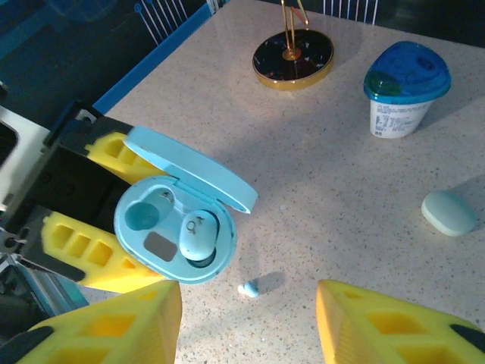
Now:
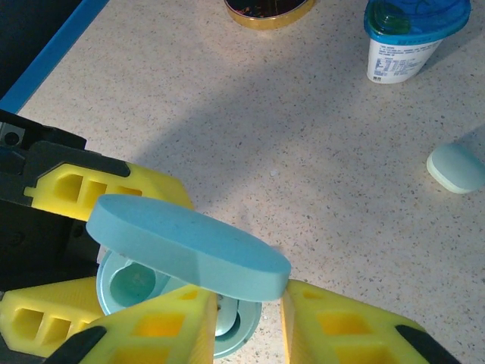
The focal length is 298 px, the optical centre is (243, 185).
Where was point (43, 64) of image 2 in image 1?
[99, 108]
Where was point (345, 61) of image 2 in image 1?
[352, 118]
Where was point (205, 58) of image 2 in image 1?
[233, 110]
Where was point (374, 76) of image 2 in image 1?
[376, 131]
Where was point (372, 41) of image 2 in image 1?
[371, 101]
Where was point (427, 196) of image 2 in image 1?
[422, 237]
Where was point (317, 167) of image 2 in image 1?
[322, 205]
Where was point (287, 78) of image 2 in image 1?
[301, 129]
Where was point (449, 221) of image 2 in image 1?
[442, 261]
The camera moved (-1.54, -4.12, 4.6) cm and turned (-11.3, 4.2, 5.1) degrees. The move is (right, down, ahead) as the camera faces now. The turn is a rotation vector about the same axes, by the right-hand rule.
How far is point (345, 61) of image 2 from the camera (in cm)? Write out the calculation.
In image 1: (352, 118)
Lens distortion: small
With the camera's turn undone = (352, 118) rotated by (11.3, -4.2, -5.1) degrees = (325, 46)
Shift in x = 325 - 345 = -20 px
Pixels from centre = 325 - 243 = 82 px
Depth = (focal length * move right - pixels from centre * move ahead) / shift = (298 * (-1.54) - 82 * 4.6) / (-20) = (-458.92 - 377.2) / (-20) = -836.12 / (-20) = 41.8 cm
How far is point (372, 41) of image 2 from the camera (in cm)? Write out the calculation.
In image 1: (371, 101)
Lens distortion: small
With the camera's turn undone = (371, 101) rotated by (11.3, -4.2, -5.1) degrees = (344, 25)
Shift in x = 344 - 372 = -28 px
Pixels from centre = 344 - 243 = 101 px
Depth = (focal length * move right - pixels from centre * move ahead) / shift = (298 * (-1.54) - 101 * 4.6) / (-28) = (-458.92 - 464.6) / (-28) = -923.52 / (-28) = 33.0 cm
